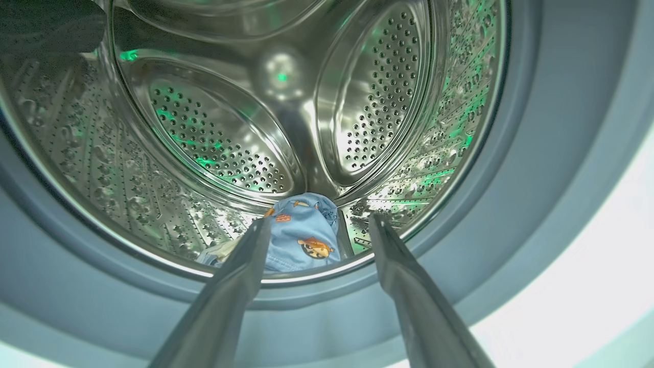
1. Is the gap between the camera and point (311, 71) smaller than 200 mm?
No
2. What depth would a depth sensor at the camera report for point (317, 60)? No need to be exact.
348 mm
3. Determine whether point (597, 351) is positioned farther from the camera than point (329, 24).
No
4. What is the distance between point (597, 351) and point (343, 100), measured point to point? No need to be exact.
348 mm
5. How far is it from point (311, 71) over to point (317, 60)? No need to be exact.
17 mm
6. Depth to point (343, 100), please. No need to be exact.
374 mm
